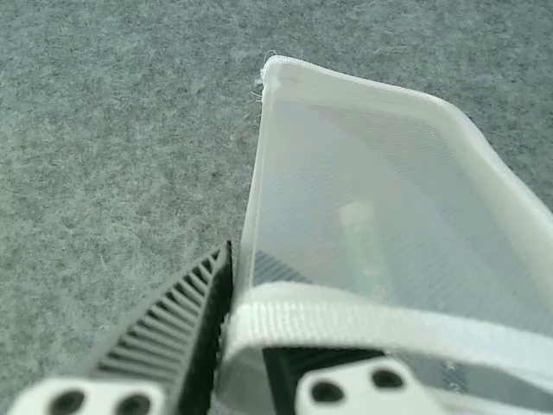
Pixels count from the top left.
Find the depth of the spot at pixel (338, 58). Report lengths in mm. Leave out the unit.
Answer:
281
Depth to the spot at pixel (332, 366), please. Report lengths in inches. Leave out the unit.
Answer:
2.6
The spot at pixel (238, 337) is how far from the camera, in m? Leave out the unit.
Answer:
0.074
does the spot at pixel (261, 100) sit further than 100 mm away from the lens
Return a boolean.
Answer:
true
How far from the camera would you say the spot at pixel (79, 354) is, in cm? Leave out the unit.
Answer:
20.5
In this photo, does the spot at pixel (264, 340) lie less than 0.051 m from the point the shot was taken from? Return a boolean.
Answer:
false
